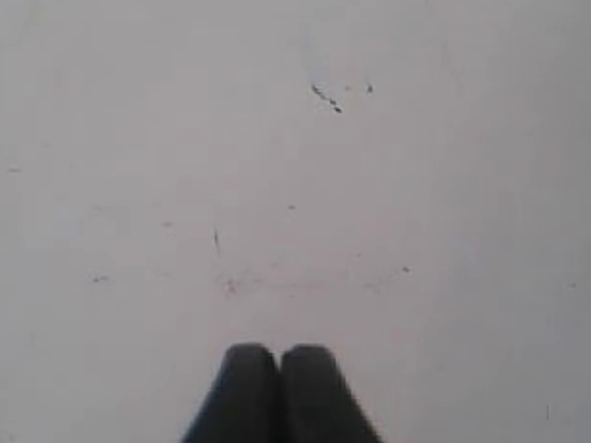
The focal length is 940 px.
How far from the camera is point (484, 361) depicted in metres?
0.29

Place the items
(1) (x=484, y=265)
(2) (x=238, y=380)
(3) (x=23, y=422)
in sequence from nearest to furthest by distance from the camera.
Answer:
(2) (x=238, y=380) < (3) (x=23, y=422) < (1) (x=484, y=265)

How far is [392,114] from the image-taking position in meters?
0.35

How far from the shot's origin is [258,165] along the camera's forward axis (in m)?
0.32

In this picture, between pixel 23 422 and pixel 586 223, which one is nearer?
pixel 23 422

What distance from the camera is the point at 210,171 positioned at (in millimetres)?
316

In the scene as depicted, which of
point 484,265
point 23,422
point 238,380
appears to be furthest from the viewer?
point 484,265

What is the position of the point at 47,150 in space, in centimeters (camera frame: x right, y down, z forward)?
(-8.2, -2.4, 31.0)

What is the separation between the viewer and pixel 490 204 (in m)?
0.33

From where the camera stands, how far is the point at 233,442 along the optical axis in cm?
9.1

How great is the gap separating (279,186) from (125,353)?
0.08 metres

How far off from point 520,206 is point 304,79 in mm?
91

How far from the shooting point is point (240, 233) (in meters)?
0.30

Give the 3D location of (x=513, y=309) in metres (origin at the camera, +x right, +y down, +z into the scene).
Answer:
(0.068, 0.027, 0.300)

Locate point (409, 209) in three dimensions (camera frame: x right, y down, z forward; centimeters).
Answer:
(3.9, -0.4, 32.0)

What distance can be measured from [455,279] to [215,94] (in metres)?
0.11

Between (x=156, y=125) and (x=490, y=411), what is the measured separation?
14.4 cm

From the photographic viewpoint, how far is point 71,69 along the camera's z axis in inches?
13.15

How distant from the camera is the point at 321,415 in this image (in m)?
0.10

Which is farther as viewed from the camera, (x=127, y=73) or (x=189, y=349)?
(x=127, y=73)

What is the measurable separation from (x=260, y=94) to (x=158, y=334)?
0.11 meters
